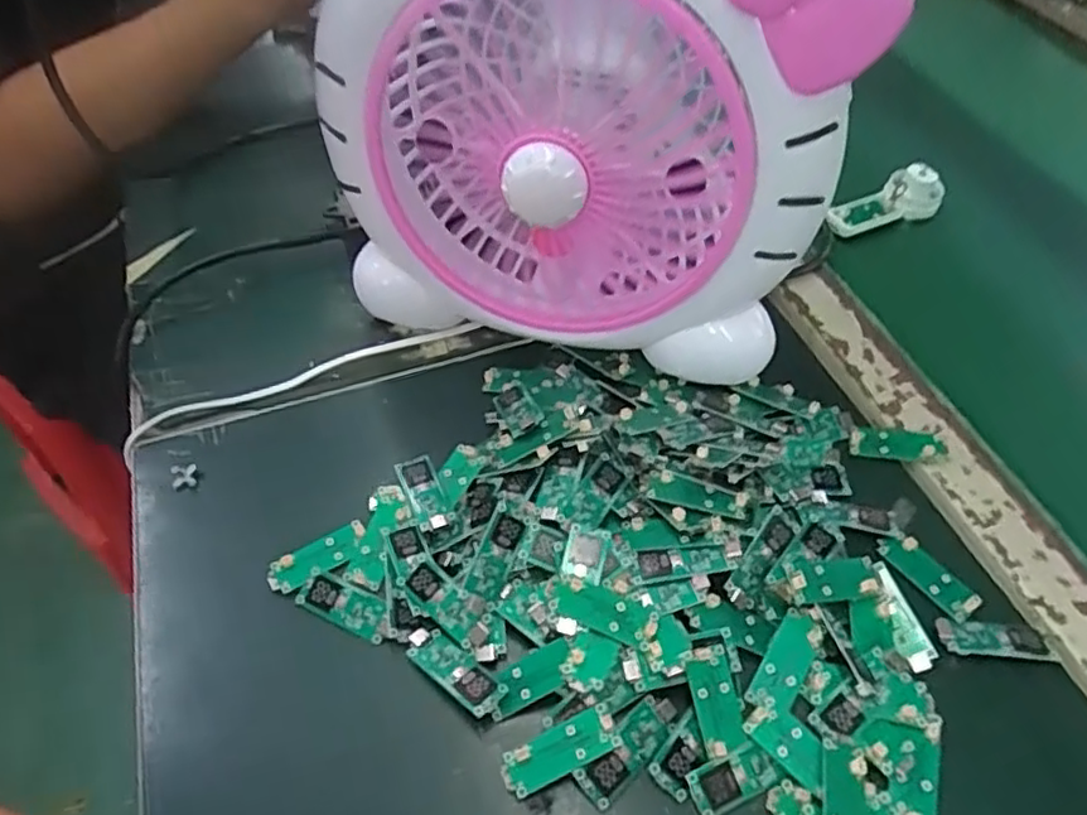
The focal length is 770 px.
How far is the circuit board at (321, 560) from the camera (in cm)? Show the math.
Opposite edges: (267, 582), (364, 533)
True span ≈ 5.5 cm
Span in pixels = √((364 − 267)² + (582 − 533)²) = 109 px
Depth = focal length × true span / span in pixels = 770 × 5.5 / 109 = 38.9 cm
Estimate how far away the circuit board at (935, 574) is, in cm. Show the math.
Opposite edges: (883, 538), (971, 616)
True span ≈ 5.7 cm
Span in pixels = √((971 − 883)² + (616 − 538)²) = 118 px
Depth = focal length × true span / span in pixels = 770 × 5.7 / 118 = 37.2 cm
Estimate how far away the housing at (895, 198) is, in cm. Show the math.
Opposite edges: (831, 230), (942, 181)
True span ≈ 8.6 cm
Span in pixels = √((942 − 831)² + (230 − 181)²) = 121 px
Depth = focal length × true span / span in pixels = 770 × 8.6 / 121 = 54.7 cm
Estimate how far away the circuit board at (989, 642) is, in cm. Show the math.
Opposite edges: (937, 635), (1045, 643)
True span ≈ 5.0 cm
Span in pixels = √((1045 − 937)² + (643 − 635)²) = 108 px
Depth = focal length × true span / span in pixels = 770 × 5.0 / 108 = 35.6 cm
